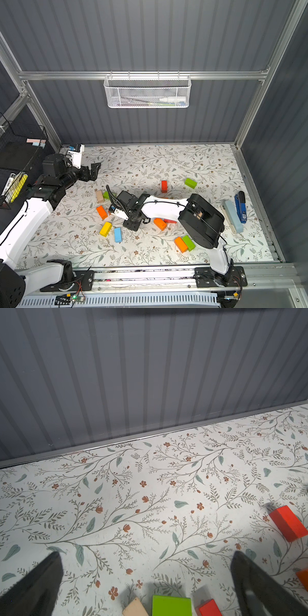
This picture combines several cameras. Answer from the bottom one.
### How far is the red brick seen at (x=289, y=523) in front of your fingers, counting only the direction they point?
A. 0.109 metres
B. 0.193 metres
B.

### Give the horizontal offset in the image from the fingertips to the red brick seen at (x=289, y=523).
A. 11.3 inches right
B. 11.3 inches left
A.

